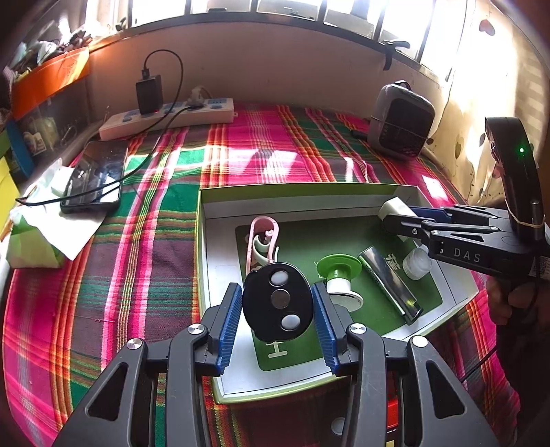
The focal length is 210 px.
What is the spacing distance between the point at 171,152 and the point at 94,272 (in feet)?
0.61

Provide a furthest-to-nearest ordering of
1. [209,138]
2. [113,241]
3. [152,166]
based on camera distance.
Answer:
[209,138] → [152,166] → [113,241]

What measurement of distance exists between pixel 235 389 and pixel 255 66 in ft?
1.66

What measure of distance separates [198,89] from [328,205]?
31.8 cm

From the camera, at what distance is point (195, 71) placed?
1.072 feet

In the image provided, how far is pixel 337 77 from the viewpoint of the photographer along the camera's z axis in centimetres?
37.0

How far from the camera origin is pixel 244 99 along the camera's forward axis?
39.9 centimetres

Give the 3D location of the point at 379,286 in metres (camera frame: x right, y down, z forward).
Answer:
(0.089, 0.045, 0.161)

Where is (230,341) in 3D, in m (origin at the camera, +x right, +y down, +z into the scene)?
(-0.020, 0.048, 0.085)

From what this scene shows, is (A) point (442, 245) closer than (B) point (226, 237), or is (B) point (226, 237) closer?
(A) point (442, 245)

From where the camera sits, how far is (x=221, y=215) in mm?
181

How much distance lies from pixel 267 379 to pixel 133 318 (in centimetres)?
10.3

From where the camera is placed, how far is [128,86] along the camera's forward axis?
305 millimetres

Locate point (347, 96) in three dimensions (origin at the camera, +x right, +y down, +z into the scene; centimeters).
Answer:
(17.4, -32.7, 40.9)

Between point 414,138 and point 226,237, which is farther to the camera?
point 414,138

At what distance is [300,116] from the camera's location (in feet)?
1.26

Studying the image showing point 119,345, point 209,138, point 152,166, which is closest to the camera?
point 119,345

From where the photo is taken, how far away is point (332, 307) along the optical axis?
0.307 feet

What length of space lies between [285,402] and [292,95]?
1.691ft

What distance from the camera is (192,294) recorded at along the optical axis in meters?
0.14

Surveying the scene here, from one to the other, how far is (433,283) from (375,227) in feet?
0.30

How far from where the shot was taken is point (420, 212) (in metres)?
0.18
